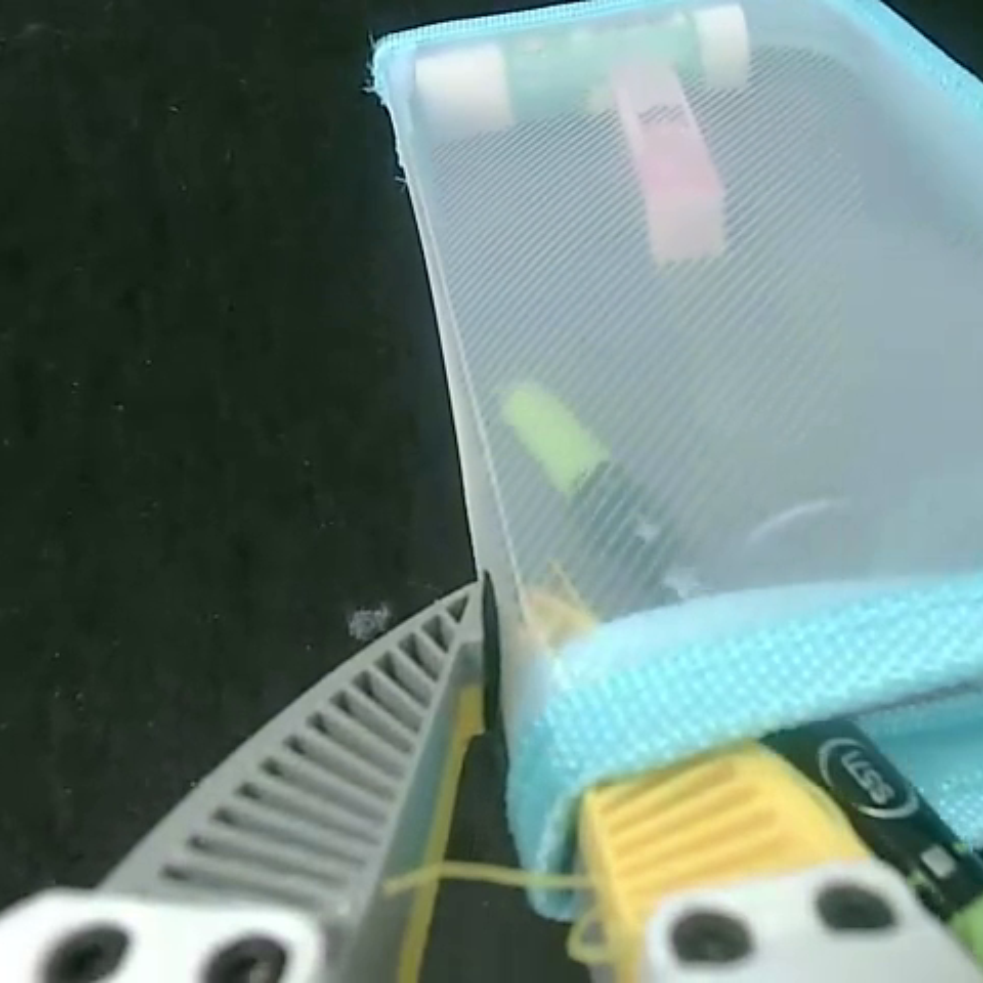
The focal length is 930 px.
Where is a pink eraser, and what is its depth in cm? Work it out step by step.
Location: (682, 189)
Edge pixels: (636, 170), (708, 152)
Apparent size = sqrt((708 - 636)**2 + (170 - 152)**2) = 74 px
Physical size ~ 1.9 cm
Depth = focal length * physical size / apparent size = 930 * 1.9 / 74 = 23.9 cm
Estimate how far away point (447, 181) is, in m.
0.241
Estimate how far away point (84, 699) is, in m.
0.238
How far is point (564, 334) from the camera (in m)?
0.217
